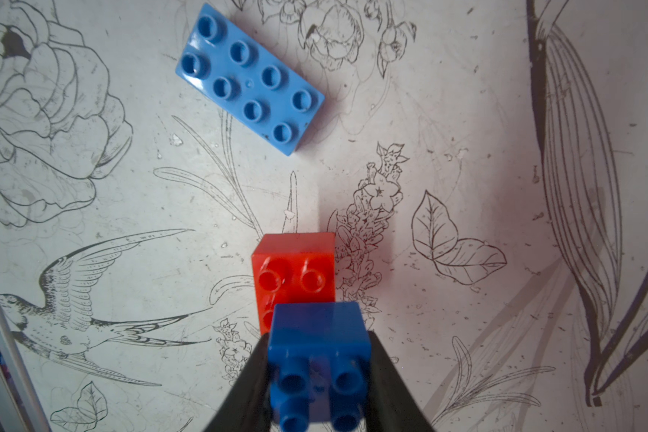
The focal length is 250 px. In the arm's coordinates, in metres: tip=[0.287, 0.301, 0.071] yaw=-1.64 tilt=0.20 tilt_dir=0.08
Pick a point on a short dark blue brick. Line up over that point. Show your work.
Short dark blue brick: at (316, 335)
Spot straight below the gripper: (319, 348)
Gap right in the image ~ -0.001 m
Gap up in the image ~ 0.015 m
Image right, in the arm's axes = (cos(yaw), sin(yaw)) = (cos(-1.64), sin(-1.64)) = (-0.069, -0.998)
Image up, in the arm's axes = (-sin(yaw), cos(yaw)) = (0.998, -0.069)
Move = gap right * image right + gap up * image up = -0.001 * (-0.069, -0.998) + 0.015 * (0.998, -0.069) = (0.015, 0.000) m
Target = tip + move = (0.287, 0.301) + (0.015, 0.000) = (0.302, 0.301) m
Distance to move = sqrt(0.015**2 + 0.000**2) = 0.015 m
Lined up to begin with (within 0.02 m)? 0.015 < 0.02, so yes
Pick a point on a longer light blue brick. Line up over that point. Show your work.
Longer light blue brick: at (248, 80)
Spot straight below the gripper: (319, 348)
Gap right in the image ~ -0.035 m
Gap up in the image ~ 0.095 m
Image right, in the arm's axes = (cos(yaw), sin(yaw)) = (cos(-1.64), sin(-1.64)) = (-0.069, -0.998)
Image up, in the arm's axes = (-sin(yaw), cos(yaw)) = (0.998, -0.069)
Move = gap right * image right + gap up * image up = -0.035 * (-0.069, -0.998) + 0.095 * (0.998, -0.069) = (0.097, 0.028) m
Target = tip + move = (0.287, 0.301) + (0.097, 0.028) = (0.384, 0.329) m
Distance to move = sqrt(0.097**2 + 0.028**2) = 0.101 m
Lined up to begin with (within 0.02 m)? 0.101 >= 0.02, so no
